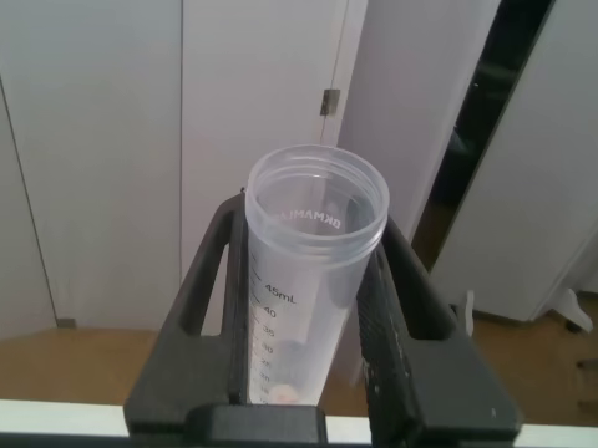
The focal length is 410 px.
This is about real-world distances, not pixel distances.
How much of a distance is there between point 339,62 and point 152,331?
3.412 feet

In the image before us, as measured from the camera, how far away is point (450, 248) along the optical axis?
1442 millimetres

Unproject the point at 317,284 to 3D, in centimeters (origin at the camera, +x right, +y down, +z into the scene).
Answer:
(0.4, 1.5, 10.2)

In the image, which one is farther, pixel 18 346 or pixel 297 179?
pixel 18 346

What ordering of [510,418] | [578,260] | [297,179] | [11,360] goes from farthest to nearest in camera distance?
[578,260]
[11,360]
[297,179]
[510,418]

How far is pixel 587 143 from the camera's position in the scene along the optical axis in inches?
46.89

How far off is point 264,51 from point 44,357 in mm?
1082

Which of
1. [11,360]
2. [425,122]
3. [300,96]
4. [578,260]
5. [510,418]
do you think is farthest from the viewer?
[578,260]

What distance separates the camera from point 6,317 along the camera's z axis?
1141 mm

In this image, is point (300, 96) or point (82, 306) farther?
point (82, 306)

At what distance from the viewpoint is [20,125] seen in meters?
0.89

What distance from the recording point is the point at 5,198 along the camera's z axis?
0.96m

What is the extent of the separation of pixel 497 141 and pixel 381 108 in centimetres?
52.3

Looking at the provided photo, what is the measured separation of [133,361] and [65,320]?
282mm

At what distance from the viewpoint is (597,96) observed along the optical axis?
111.7 cm

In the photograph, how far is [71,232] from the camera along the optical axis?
1.06 m

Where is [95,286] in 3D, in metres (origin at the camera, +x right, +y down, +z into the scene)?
(-0.619, 0.191, 1.176)

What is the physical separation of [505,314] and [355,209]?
1666mm

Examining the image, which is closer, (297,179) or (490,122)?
(297,179)

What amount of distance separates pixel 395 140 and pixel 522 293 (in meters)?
0.95

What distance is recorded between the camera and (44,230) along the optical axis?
1.05 metres

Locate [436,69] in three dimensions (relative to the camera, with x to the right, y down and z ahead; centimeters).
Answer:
(26.1, -29.6, 79.5)

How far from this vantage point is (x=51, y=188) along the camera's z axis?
98.6 cm
